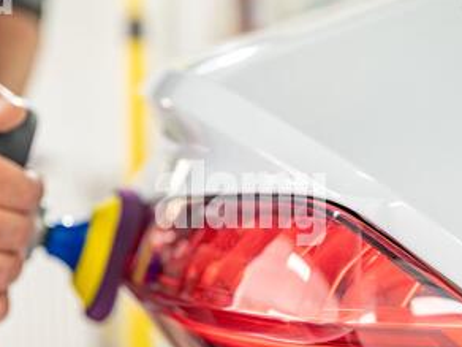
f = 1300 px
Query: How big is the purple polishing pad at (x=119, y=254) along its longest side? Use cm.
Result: 6.4 centimeters
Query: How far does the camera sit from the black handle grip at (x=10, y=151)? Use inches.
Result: 24.0 inches
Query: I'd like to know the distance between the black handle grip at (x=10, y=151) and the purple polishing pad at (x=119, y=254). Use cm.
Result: 7.4 centimeters
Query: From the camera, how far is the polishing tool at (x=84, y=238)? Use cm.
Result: 64.2 centimeters
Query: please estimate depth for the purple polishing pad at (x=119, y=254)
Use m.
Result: 0.636 meters
